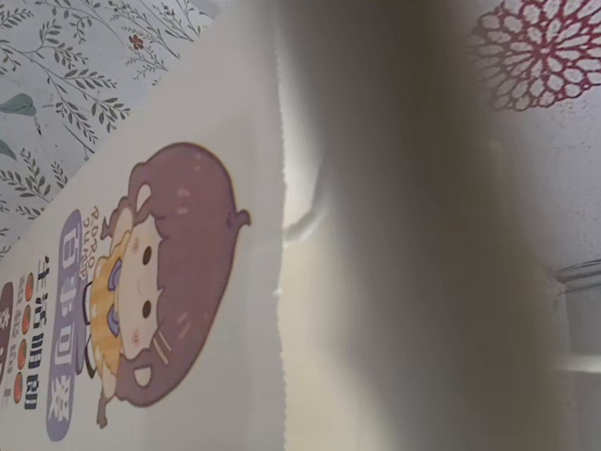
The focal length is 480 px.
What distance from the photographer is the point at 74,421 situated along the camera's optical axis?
0.127 meters

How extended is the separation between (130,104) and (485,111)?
47.1 centimetres

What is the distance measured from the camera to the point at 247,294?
8.9 centimetres

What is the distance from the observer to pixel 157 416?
0.097 metres

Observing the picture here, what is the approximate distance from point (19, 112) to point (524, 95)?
584 mm

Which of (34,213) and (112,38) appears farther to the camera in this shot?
(112,38)

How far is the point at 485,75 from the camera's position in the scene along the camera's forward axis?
26.42 inches

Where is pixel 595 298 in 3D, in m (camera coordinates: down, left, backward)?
(0.127, -0.471, -0.988)

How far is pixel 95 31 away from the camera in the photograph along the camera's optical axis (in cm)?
42.1

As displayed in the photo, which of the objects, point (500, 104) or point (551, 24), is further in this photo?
point (500, 104)

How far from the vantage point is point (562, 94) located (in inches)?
27.41

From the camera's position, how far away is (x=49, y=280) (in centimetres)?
18.2

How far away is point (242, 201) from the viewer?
98 mm

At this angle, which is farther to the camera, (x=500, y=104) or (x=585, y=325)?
(x=585, y=325)

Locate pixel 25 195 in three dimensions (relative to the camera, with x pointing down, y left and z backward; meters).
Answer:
(-0.024, 0.205, -0.325)

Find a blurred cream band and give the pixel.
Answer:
(433,238)

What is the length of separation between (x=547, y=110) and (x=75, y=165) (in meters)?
0.581

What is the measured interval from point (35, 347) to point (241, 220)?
134 mm
